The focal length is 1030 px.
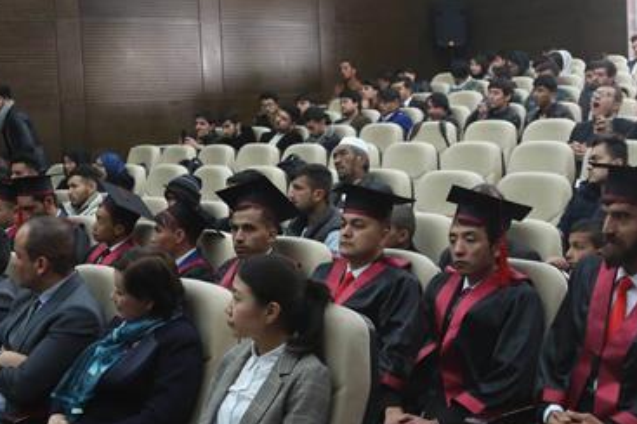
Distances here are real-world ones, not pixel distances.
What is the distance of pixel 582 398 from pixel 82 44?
9521 millimetres

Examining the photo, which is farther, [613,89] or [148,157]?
[148,157]

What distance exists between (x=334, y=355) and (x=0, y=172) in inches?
250

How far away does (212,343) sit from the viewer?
10.1 feet

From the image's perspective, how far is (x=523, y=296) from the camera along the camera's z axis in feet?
10.1

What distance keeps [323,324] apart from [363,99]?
8.75 meters

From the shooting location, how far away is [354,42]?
1376 cm

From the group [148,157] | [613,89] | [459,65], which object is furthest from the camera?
[459,65]

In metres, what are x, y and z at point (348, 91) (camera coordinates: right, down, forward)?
(0.38, -1.50, 12.76)

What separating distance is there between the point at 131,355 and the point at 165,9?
9467 millimetres

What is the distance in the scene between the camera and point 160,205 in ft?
22.4

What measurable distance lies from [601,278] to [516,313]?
1.03ft

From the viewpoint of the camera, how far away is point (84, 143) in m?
11.4

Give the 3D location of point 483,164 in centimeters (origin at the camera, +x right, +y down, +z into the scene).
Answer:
(112, -32, 687)

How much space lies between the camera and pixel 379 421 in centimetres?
321

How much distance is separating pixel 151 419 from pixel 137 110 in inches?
362

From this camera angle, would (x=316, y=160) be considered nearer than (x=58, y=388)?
No

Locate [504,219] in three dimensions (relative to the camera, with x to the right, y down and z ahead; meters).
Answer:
(0.58, 0.02, 3.18)

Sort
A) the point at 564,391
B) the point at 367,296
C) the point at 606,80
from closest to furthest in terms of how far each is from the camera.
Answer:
1. the point at 564,391
2. the point at 367,296
3. the point at 606,80

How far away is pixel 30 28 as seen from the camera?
1107 cm

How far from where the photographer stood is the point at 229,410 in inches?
108

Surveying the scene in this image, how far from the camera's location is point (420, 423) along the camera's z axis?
9.85 ft

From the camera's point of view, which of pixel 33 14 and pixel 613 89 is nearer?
pixel 613 89
